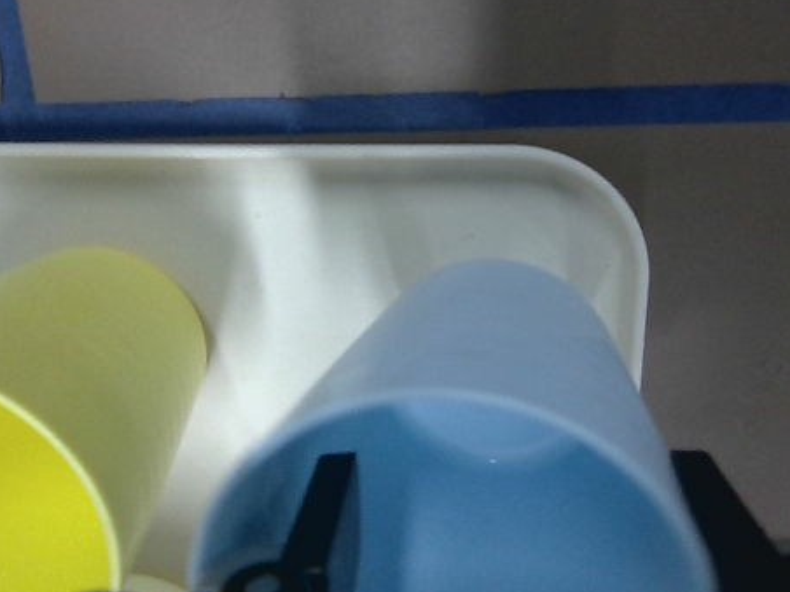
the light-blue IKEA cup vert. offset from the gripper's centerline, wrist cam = 0.5 inches down
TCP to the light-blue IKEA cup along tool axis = 1.0 inches
